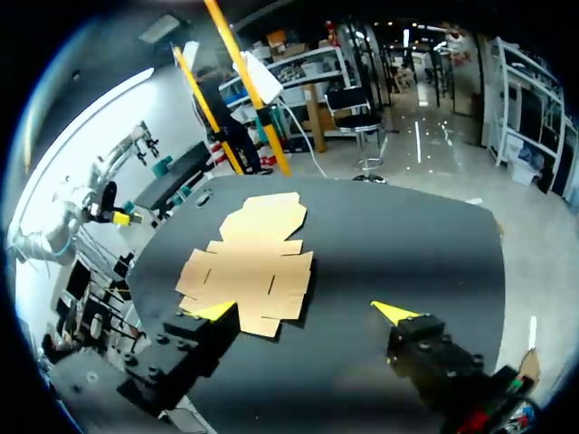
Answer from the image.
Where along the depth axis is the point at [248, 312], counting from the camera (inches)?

13.3 in

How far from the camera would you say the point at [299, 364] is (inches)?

9.9 in

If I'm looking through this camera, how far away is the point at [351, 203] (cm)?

46.3 cm

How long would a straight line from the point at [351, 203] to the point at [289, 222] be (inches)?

6.4 in

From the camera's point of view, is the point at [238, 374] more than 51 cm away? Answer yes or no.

no

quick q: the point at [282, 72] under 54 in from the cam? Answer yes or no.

no

